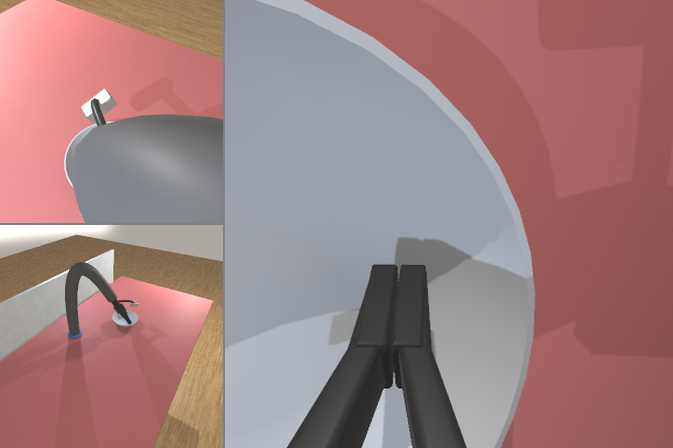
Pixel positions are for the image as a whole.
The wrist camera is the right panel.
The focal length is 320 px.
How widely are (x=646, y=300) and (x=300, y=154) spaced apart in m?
0.239

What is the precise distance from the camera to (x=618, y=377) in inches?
9.06

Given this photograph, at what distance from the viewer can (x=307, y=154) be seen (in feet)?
0.305

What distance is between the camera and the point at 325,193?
0.336 feet

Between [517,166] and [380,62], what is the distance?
0.092m

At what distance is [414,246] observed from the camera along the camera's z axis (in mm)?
116

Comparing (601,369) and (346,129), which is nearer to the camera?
(346,129)

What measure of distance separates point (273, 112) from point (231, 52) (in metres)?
0.017

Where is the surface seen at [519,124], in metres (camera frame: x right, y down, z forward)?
(0.031, -0.045, 0.146)

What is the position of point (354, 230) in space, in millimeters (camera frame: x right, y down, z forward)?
(-33, 2, 111)

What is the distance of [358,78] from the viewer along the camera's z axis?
77mm

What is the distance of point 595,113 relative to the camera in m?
0.170

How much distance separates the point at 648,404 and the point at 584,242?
0.174m

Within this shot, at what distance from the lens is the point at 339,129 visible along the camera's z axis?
0.293 feet

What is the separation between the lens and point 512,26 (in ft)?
0.442

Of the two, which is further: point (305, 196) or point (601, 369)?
point (601, 369)
